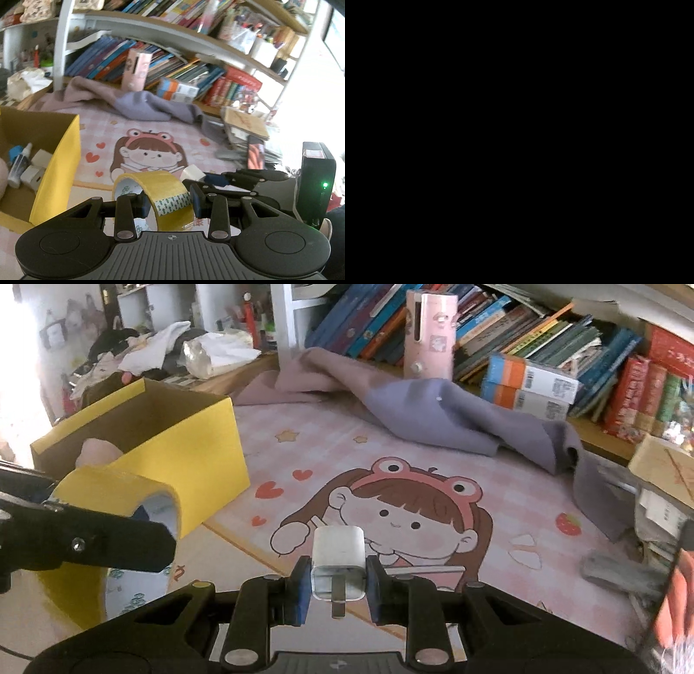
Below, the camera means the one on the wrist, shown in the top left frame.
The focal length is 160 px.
<question>Estimate the distance from the camera to the yellow tape roll near (155, 193).</question>
<answer>4.4 inches.</answer>
<question>Estimate the distance from the camera to the spot at (298, 97).</question>
<answer>36.8 inches.</answer>
<question>Estimate the distance from the camera to the spot at (45, 99).</question>
<answer>17.0 inches.</answer>
<question>Estimate the distance from the camera to the bookshelf near (173, 43).</question>
<answer>25.1 inches.</answer>
